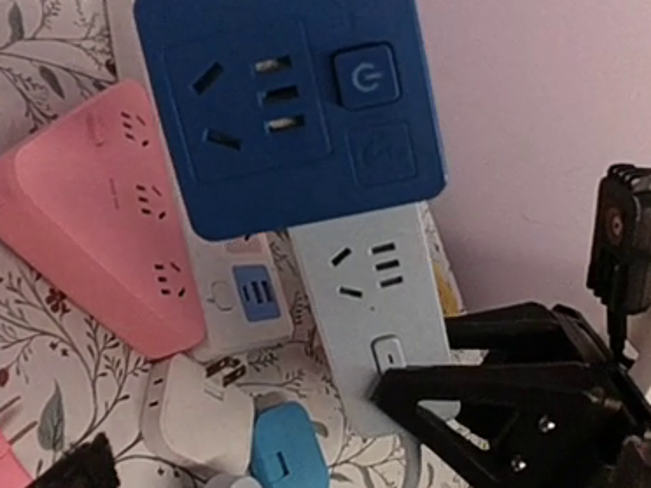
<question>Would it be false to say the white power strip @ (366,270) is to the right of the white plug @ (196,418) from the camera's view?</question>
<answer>no</answer>
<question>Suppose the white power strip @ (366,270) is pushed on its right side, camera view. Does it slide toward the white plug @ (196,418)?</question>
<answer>yes</answer>
